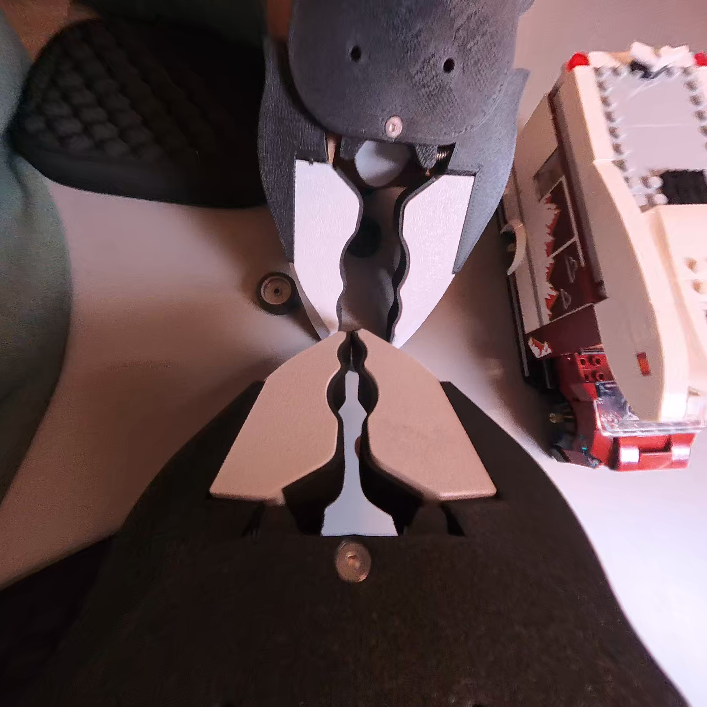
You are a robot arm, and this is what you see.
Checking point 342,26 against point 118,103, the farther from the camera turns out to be point 118,103.
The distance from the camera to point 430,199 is one hundred twenty-one millimetres.
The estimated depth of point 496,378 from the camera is one hundred seventy-eight millimetres.
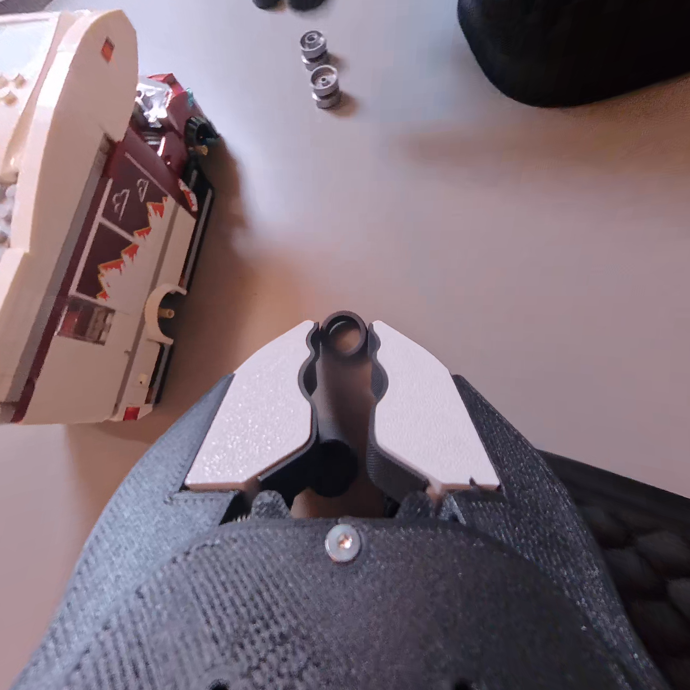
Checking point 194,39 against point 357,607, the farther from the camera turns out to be point 194,39.
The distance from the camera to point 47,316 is one hundred two millimetres.
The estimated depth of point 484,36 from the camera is one hundred sixty-two millimetres.
